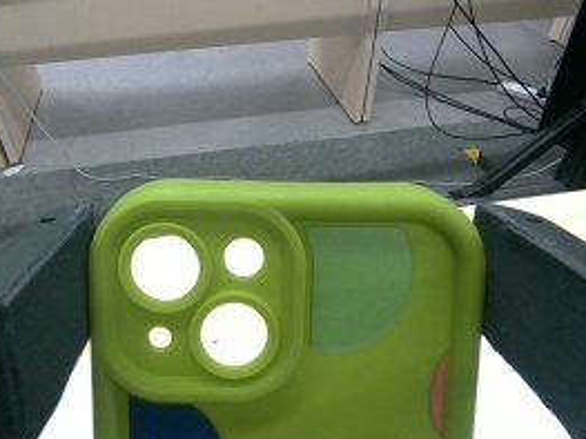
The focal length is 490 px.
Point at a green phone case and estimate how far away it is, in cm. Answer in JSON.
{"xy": [284, 339], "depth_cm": 8.1}
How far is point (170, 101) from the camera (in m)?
1.877
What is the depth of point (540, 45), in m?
2.138
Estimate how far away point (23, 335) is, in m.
0.065
